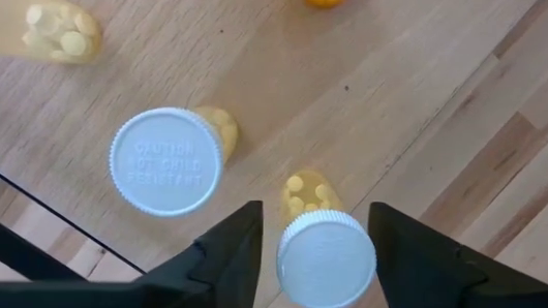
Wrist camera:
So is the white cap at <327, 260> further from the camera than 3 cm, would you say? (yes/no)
yes
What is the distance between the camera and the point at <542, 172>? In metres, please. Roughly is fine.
about 0.29 m
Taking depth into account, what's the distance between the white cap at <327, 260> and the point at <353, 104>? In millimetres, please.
about 74 mm
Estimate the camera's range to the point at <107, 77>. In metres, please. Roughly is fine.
about 0.14 m
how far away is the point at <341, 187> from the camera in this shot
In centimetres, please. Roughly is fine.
about 14 cm
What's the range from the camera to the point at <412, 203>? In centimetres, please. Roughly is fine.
about 30 cm
